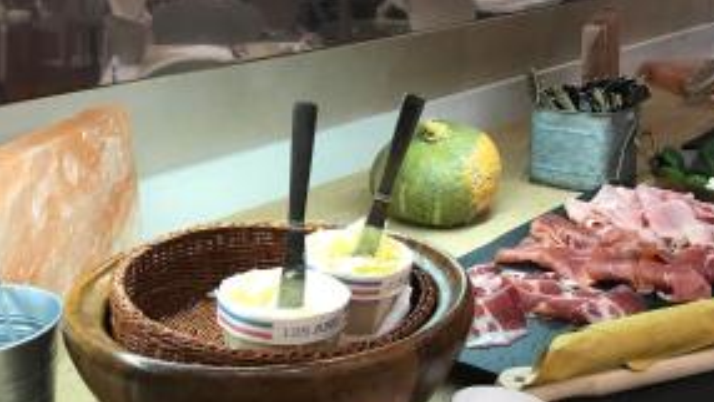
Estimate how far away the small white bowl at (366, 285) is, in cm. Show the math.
Edges: (361, 219), (360, 339)
True size parallel to the image plane: about 8.8 cm
Size in the image = sqrt((361 - 360)^2 + (339 - 219)^2) = 120 px
Focal length: about 1080 px
Distance from the camera = focal length * true size / size in the image = 1080 * 8.8 / 120 = 79.2 cm
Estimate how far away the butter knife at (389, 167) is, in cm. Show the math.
Edges: (416, 95), (364, 256)
True size parallel to the image plane: about 13.3 cm
Size in the image = sqrt((416 - 364)^2 + (256 - 95)^2) = 169 px
Distance from the camera = focal length * true size / size in the image = 1080 * 13.3 / 169 = 85.0 cm
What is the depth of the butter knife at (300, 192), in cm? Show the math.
Edges: (305, 100), (291, 308)
True size parallel to the image plane: about 14.9 cm
Size in the image = sqrt((305 - 291)^2 + (308 - 100)^2) = 208 px
Distance from the camera = focal length * true size / size in the image = 1080 * 14.9 / 208 = 77.4 cm
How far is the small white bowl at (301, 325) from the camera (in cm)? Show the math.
Edges: (215, 308), (350, 302)
True size parallel to the image plane: about 9.0 cm
Size in the image = sqrt((350 - 215)^2 + (308 - 302)^2) = 135 px
Distance from the camera = focal length * true size / size in the image = 1080 * 9.0 / 135 = 72.0 cm
